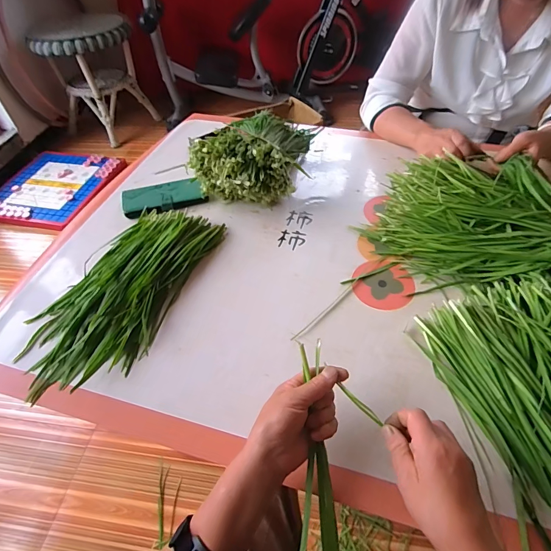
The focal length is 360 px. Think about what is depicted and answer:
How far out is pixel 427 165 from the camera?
0.609 m

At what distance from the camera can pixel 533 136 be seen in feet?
2.079

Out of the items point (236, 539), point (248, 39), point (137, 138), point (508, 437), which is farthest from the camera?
point (137, 138)

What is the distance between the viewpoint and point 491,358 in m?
0.432

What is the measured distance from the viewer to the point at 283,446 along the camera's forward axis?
0.337 metres

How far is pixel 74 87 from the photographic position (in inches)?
85.41

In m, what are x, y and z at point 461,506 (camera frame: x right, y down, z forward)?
(0.151, 0.187, 0.283)

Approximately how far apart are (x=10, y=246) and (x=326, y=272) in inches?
68.01

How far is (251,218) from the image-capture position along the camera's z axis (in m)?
0.673

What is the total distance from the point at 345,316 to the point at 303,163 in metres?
0.411

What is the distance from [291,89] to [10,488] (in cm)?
243.0

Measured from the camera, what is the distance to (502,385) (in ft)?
1.363

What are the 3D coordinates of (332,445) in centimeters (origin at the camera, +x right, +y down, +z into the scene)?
(6.3, 18.9, 38.8)

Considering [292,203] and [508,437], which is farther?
[292,203]

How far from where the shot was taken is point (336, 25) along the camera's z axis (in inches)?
85.71

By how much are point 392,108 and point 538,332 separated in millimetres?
589

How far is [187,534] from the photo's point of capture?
13.02 inches

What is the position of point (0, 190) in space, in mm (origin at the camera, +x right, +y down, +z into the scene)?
(-1388, -425, 1802)

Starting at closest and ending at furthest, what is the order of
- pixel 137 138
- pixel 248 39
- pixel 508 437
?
pixel 508 437 < pixel 248 39 < pixel 137 138

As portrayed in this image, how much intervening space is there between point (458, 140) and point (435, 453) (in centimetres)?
57.1

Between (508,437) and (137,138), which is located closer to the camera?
(508,437)

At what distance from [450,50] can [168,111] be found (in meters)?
2.198

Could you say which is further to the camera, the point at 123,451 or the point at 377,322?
the point at 123,451
